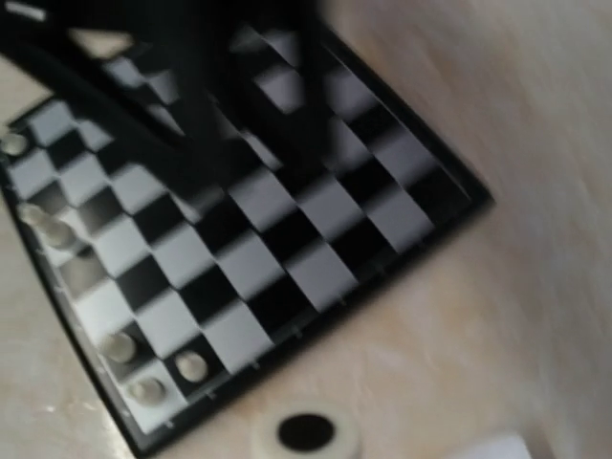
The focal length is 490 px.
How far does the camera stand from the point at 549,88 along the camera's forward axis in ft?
1.191

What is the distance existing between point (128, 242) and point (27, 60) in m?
0.217

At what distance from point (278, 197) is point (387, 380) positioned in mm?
137

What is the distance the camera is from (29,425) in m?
0.291

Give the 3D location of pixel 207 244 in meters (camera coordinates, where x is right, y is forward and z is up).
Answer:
(-0.061, 0.313, -0.009)

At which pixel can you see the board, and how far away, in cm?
(258, 258), 30.8 cm

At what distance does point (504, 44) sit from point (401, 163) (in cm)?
16.1

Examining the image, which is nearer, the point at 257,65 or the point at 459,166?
the point at 459,166

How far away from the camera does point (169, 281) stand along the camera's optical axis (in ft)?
1.002

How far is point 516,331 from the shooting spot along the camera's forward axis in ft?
0.984

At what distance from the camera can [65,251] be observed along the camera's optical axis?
1.036 ft

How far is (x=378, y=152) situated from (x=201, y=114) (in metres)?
0.241

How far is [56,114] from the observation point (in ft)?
1.172

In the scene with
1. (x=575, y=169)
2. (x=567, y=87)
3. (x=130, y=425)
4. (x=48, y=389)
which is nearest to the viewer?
(x=130, y=425)

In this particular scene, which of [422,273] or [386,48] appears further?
[386,48]

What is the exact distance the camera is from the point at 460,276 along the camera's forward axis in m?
0.314

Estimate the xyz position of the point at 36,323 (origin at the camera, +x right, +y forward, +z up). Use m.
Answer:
(-0.186, 0.316, -0.066)

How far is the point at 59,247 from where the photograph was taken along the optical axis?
317 mm
